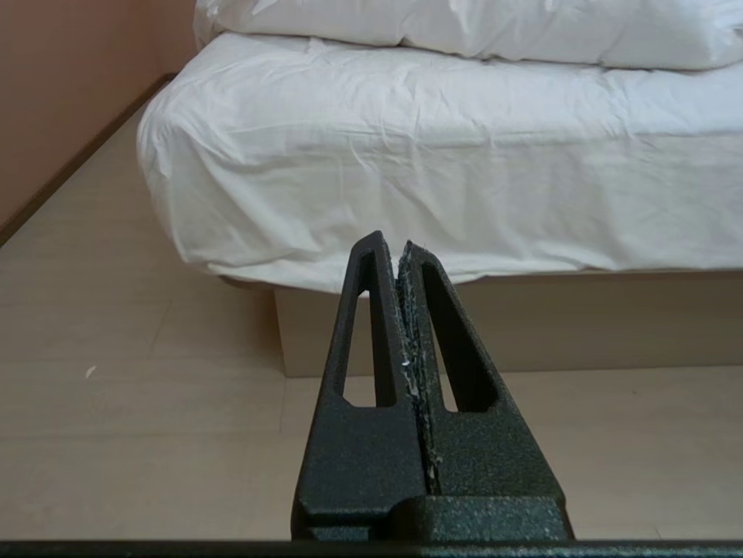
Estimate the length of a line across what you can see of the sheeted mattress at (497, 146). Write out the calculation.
True size ≈ 34.0 cm
Edges: (495, 60), (500, 274)
Apparent size = √((500 - 495)² + (274 - 60)²) = 214 px
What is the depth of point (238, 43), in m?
0.943
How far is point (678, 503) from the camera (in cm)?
82.0
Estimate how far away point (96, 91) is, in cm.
195.1
